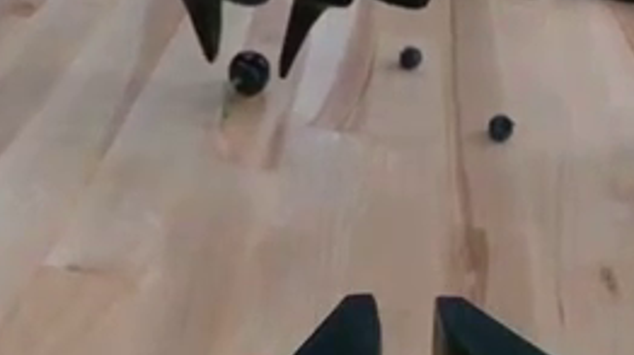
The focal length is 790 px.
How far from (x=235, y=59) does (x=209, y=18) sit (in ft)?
0.213

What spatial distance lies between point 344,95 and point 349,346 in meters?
0.404

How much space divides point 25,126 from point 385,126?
0.197m

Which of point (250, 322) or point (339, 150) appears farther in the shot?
point (339, 150)

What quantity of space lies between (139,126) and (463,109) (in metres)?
0.196

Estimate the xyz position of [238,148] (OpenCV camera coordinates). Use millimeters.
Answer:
(-41, -15, 426)

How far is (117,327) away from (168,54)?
0.724 ft

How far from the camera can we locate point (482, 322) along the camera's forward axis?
3.74 inches

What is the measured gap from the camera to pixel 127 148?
0.413 metres

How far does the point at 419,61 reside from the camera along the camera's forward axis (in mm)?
526

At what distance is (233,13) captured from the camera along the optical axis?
55.0 centimetres

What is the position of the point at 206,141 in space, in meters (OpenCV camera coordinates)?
(-0.058, -0.019, 0.428)

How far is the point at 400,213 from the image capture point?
40.1cm

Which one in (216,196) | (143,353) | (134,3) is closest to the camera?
(143,353)

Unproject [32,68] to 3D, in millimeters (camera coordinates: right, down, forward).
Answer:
(-161, -62, 459)

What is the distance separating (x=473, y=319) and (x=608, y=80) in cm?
49.6

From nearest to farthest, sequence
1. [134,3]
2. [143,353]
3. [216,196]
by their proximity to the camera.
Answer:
[143,353] < [216,196] < [134,3]

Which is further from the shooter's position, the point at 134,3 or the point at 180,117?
the point at 134,3

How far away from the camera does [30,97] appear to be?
43.6cm

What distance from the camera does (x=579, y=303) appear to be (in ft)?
1.199

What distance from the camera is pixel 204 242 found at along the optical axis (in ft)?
1.198

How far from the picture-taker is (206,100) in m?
0.459

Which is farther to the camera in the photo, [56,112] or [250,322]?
[56,112]
